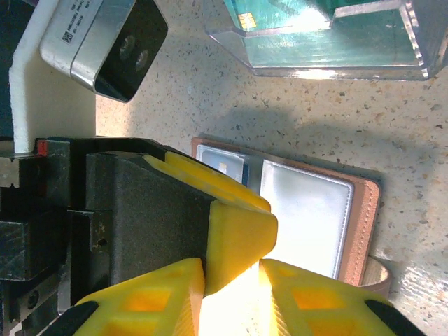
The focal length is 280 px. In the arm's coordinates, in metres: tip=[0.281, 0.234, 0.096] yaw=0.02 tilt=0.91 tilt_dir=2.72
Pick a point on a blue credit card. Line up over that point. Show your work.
Blue credit card: pixel (220, 162)
Where the gripper would land: (229, 272)
Error right in the picture ≈ -0.093 m
Error up in the picture ≈ 0.027 m
Picture right, in the arm's axes = (cos(yaw), sin(yaw)) = (cos(0.02), sin(0.02)) = (1.000, 0.020)
Picture up, in the arm's axes = (-sin(yaw), cos(yaw)) = (-0.020, 1.000)
Move = error right * picture right + error up * picture up = -0.093 * (1.000, 0.020) + 0.027 * (-0.020, 1.000) = (-0.094, 0.025) m
New position = tip + move = (0.281, 0.234) + (-0.094, 0.025) = (0.187, 0.259) m
Distance to move = sqrt((-0.094)^2 + 0.025^2) = 0.097 m
Lined up already (within 0.02 m)? 0.097 >= 0.02, so no
